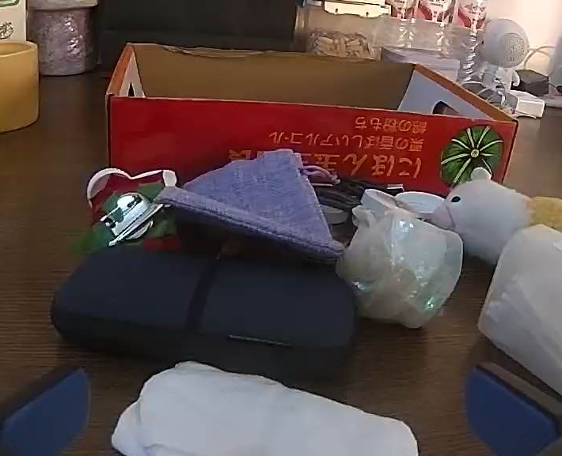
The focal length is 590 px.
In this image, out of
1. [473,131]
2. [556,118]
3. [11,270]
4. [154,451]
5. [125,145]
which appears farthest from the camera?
[556,118]

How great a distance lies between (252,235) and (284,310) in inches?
1.95

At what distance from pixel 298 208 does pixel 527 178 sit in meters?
0.315

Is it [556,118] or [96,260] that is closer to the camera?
[96,260]

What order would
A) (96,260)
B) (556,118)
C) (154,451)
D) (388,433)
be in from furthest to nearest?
(556,118) > (96,260) > (388,433) > (154,451)

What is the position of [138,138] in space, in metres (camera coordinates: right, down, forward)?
(-0.103, -0.064, 0.415)

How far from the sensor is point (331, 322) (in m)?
0.263

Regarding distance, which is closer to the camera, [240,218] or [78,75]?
[240,218]

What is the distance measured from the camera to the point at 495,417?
11.8cm

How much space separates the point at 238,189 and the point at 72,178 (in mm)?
147

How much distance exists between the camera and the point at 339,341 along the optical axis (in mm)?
253

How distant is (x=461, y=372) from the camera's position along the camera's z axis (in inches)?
10.99

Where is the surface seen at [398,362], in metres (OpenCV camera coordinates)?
(0.058, 0.066, 0.283)

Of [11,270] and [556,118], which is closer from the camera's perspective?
[11,270]

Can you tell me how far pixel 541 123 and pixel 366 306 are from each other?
641 millimetres

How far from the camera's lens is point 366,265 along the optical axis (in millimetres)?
286

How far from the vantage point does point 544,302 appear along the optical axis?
262 mm

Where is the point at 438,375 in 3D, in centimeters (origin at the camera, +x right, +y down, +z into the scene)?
(7.7, 7.2, 27.6)

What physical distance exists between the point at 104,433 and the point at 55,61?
64.9 centimetres

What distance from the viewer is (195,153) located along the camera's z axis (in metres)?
0.427

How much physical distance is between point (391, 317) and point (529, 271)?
0.073 meters

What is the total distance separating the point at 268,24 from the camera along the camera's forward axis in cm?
75.6

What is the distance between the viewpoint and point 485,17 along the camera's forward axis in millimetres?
868
